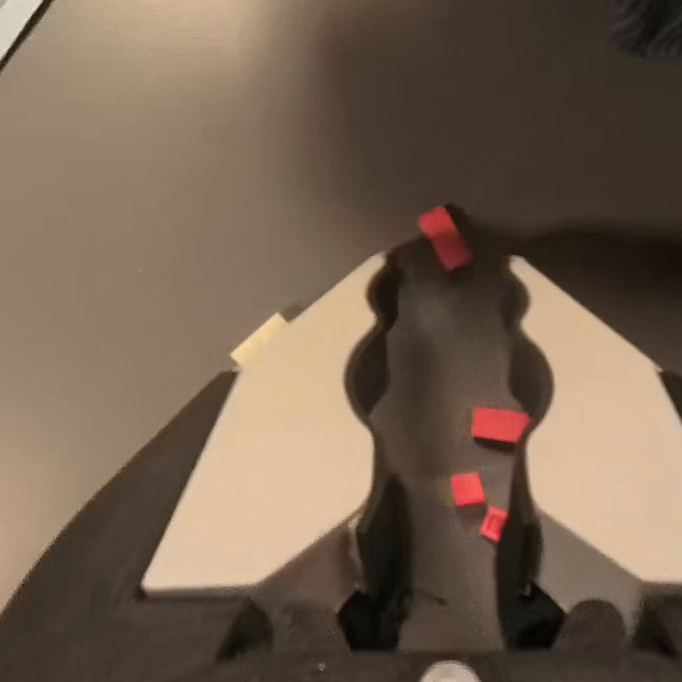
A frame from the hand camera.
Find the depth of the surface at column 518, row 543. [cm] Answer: Roughly 15.4 cm
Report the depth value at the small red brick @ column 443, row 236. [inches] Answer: Roughly 5.9 in
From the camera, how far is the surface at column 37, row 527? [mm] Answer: Roughly 161 mm
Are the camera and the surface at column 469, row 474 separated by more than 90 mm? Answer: Yes
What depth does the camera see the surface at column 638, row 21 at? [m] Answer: Roughly 0.124 m
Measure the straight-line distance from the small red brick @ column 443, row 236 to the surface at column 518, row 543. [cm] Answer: Roughly 9.0 cm
